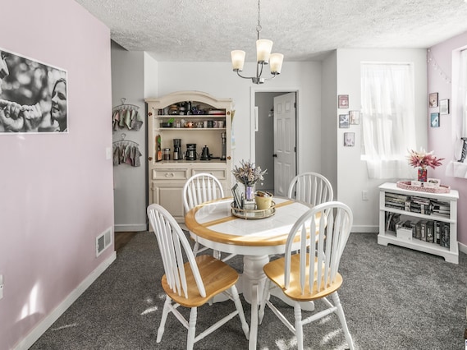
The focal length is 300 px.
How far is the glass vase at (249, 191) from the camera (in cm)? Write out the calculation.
Edges: (249, 184), (249, 201)
True size ≈ 13.0 cm
Apparent size = 201 - 184 = 17 px
Distance = focal length * true size / apparent size = 300 * 13.0 / 17 = 229.4 cm
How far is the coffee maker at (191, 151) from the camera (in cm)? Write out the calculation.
Edges: (191, 143), (191, 160)
True size ≈ 25.4 cm
Apparent size = 160 - 143 = 17 px
Distance = focal length * true size / apparent size = 300 * 25.4 / 17 = 448.2 cm
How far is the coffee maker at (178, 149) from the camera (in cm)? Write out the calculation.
Edges: (176, 138), (178, 160)
True size ≈ 32.4 cm
Apparent size = sqrt((178 - 176)^2 + (160 - 138)^2) = 22 px
Distance = focal length * true size / apparent size = 300 * 32.4 / 22 = 441.8 cm
